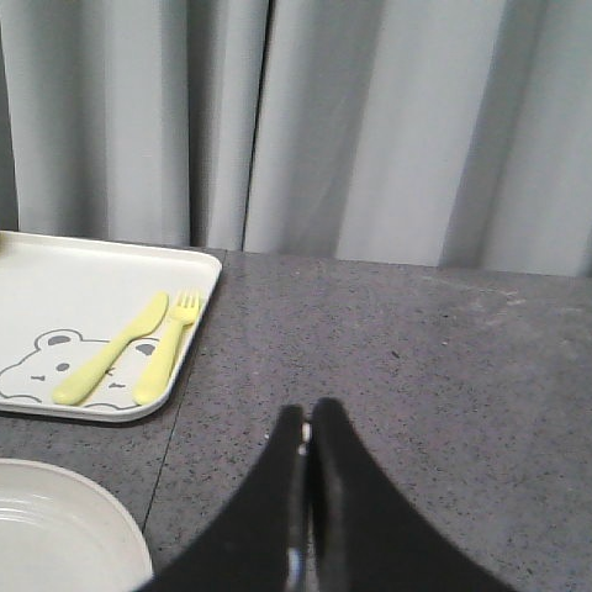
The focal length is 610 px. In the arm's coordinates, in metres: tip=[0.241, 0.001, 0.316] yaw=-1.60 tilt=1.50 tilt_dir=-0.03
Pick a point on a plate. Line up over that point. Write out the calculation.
Plate: pixel (4, 524)
Going straight down, the gripper lands: below the picture
Gap right in the picture ≈ -0.160 m
Gap up in the picture ≈ 0.151 m
Picture right, in the arm's axes = (cos(yaw), sin(yaw)) = (cos(-1.60), sin(-1.60)) = (-0.029, -1.000)
Picture up, in the arm's axes = (-sin(yaw), cos(yaw)) = (1.000, -0.029)
Move = gap right × picture right + gap up × picture up = -0.160 × (-0.029, -1.000) + 0.151 × (1.000, -0.029) = (0.156, 0.156) m
Goal = tip + move = (0.241, 0.001) + (0.156, 0.156) = (0.397, 0.157) m
Distance to move = √(0.156² + 0.156²) = 0.221 m
Lined up before moving (within 0.02 m)? 0.221 ≥ 0.02, so no
